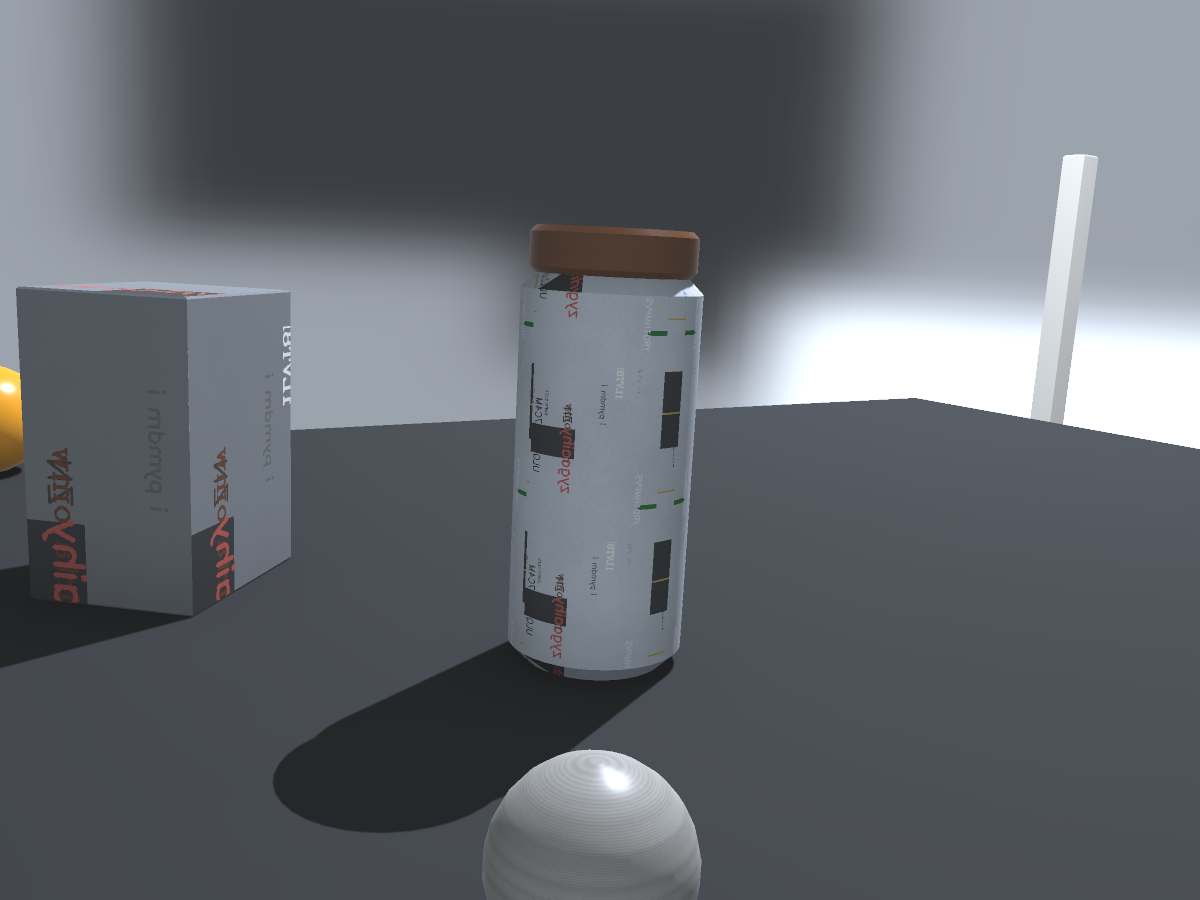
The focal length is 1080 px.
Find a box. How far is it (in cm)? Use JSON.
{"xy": [154, 441], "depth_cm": 38.4}
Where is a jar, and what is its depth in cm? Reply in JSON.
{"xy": [603, 448], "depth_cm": 33.5}
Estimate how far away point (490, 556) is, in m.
0.49
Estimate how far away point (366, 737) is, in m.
0.31
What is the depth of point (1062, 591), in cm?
48.1
